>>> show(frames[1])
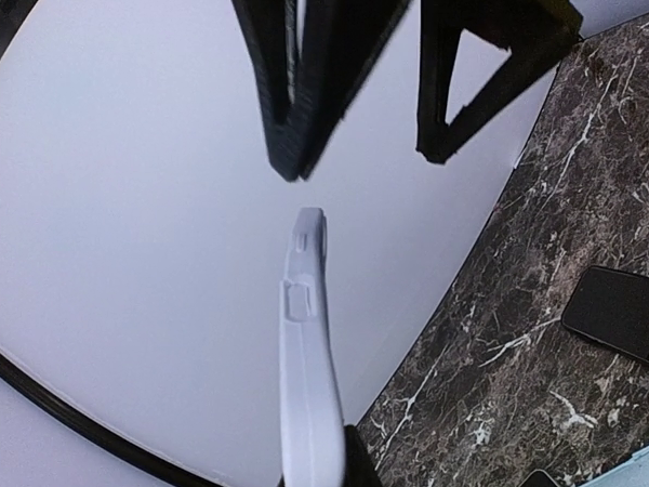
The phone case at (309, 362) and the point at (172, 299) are 54.4 cm apart.
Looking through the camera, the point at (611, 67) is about 43.2 cm away.
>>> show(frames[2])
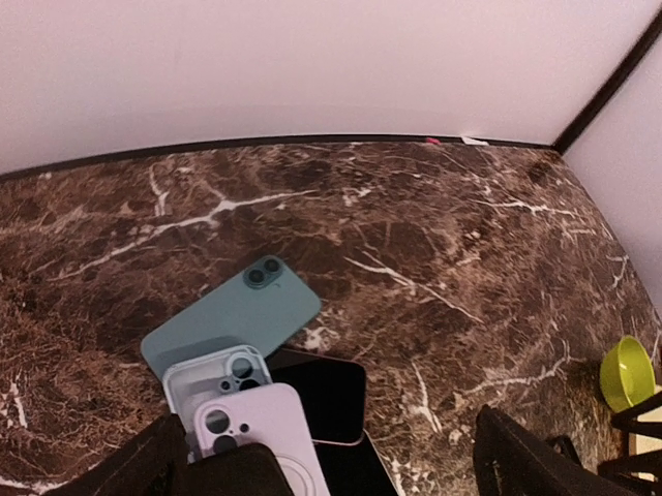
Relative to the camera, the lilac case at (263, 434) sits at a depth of 21.1 cm.
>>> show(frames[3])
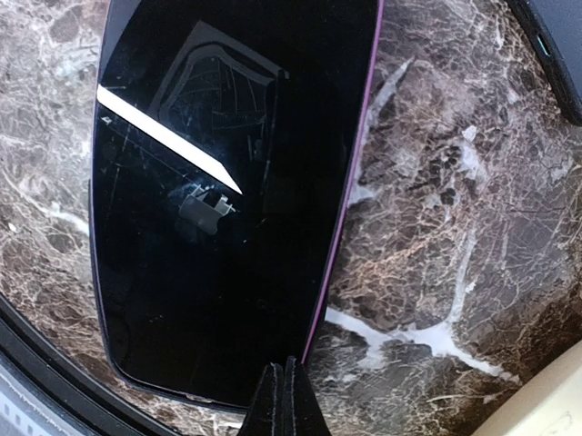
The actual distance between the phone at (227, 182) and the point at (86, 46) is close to 7.8 cm.
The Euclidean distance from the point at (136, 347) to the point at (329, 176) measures 8.5 cm.
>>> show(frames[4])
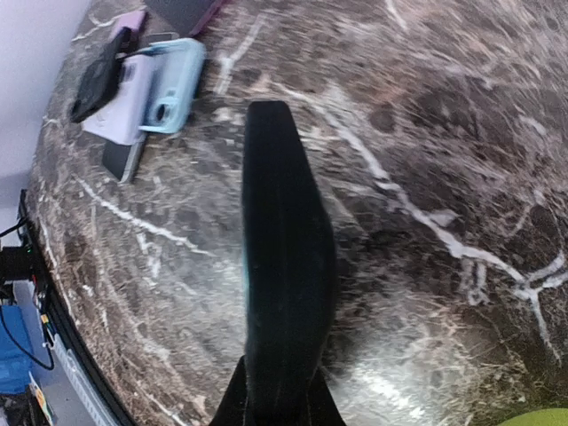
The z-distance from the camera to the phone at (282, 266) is 4.3 cm.
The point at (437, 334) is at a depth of 12.9 cm.
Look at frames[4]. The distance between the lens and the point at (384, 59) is 14.7 cm.
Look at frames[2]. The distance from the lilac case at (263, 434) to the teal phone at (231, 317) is 9.8 cm.
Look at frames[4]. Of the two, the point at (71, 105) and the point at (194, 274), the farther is the point at (71, 105).
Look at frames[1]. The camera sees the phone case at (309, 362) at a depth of 7.8 cm.
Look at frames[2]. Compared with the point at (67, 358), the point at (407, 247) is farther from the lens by 15.9 cm.
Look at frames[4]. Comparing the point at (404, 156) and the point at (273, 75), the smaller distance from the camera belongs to the point at (404, 156).
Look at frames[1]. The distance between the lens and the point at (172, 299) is 56.2 cm.
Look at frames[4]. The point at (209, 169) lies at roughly 20.9 cm from the camera.
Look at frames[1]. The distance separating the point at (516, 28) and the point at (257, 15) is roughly 9.3 cm.
